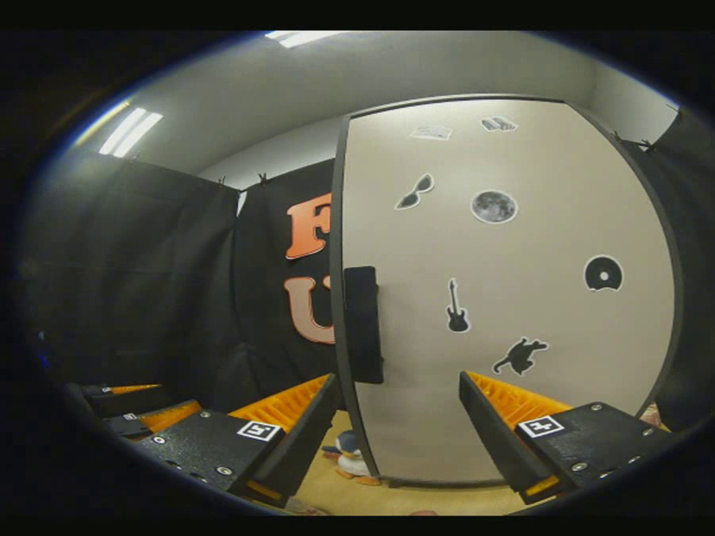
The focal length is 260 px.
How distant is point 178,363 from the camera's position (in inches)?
34.79

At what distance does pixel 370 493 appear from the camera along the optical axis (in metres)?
0.341

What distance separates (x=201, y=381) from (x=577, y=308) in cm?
124.0

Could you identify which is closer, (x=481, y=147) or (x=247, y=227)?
(x=481, y=147)

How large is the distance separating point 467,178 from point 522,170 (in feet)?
0.239

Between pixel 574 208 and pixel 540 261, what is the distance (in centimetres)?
9.0

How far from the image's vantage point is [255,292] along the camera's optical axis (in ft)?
3.728

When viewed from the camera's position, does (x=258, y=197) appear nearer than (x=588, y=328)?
No

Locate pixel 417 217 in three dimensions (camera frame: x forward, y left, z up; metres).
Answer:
(0.298, -0.070, 0.069)

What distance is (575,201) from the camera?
21.8 centimetres

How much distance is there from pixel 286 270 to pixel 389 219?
35.95 inches

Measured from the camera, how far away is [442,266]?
27.6 cm

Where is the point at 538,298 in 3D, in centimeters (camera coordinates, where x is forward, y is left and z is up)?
(22.5, -18.9, -3.1)

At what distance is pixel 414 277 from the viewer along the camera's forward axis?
0.288m

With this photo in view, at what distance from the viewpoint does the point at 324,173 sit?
3.838 ft

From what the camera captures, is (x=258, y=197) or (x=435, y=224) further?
(x=258, y=197)

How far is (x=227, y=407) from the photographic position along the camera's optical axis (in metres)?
0.902

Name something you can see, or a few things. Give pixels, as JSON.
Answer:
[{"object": "dark vertical handle", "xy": [363, 324]}]
